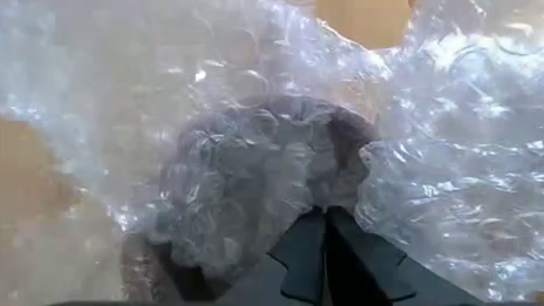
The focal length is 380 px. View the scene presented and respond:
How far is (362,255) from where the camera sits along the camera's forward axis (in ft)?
0.24

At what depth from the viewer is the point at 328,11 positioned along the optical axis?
24.9 centimetres

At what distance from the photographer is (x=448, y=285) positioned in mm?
61

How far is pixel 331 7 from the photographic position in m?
0.25

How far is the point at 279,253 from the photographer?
75 millimetres

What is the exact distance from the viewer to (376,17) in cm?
25.0

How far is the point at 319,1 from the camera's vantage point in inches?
9.96

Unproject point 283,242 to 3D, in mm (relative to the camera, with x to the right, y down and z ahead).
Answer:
(2, 19, 80)

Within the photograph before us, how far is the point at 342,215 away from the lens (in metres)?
0.10

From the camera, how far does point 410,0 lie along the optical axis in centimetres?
25.6
